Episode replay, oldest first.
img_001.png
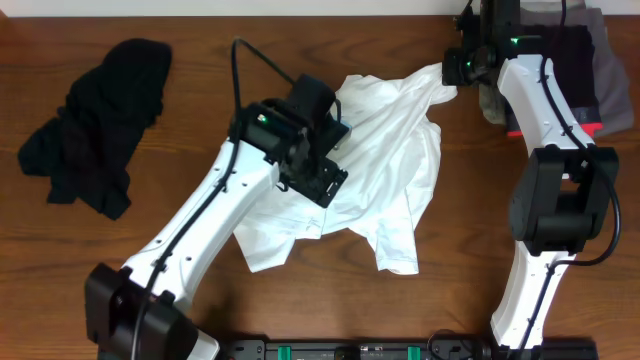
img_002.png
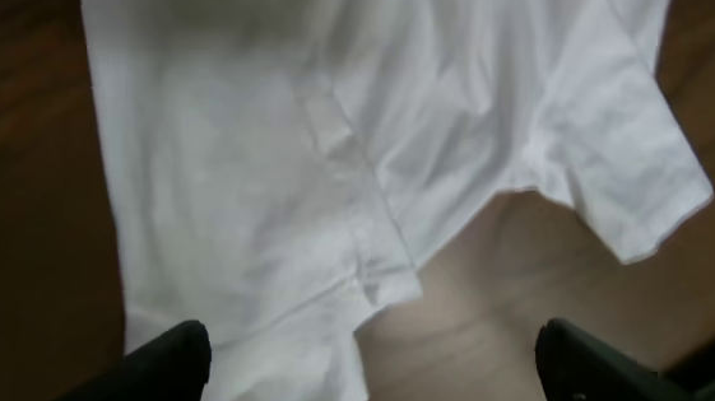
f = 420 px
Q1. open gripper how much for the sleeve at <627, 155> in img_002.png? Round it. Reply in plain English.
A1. The real-world width of the sleeve at <627, 155> in img_002.png is close to 10 cm.

